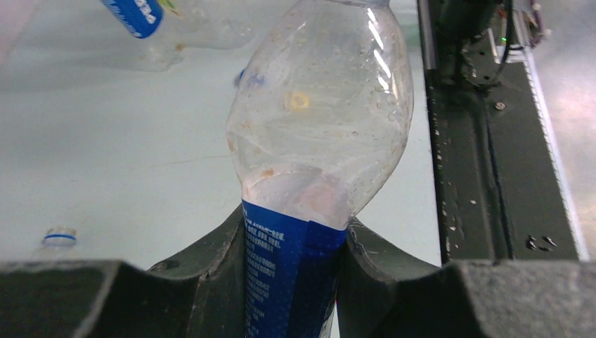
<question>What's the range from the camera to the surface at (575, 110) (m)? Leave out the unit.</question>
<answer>0.351</answer>
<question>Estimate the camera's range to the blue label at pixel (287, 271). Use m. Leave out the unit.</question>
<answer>0.098</answer>
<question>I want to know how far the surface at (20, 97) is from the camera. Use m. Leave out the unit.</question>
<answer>0.487</answer>
